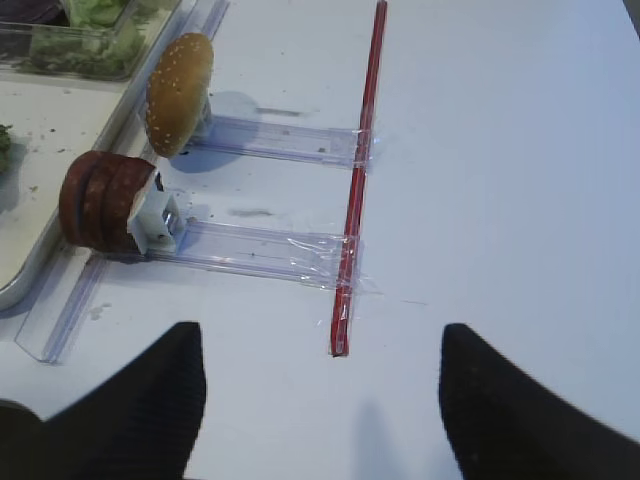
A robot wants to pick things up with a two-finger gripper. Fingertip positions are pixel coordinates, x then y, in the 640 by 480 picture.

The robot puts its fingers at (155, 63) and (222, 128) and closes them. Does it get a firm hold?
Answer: Yes

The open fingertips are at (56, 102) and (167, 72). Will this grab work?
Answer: No

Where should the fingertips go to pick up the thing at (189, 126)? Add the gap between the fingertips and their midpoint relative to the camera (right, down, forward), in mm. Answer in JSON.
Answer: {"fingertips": [[136, 90], [230, 101]], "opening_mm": 68, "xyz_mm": [-100, -93, 351]}

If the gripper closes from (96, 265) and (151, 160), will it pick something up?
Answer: Yes

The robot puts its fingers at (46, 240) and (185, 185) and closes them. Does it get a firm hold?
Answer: Yes

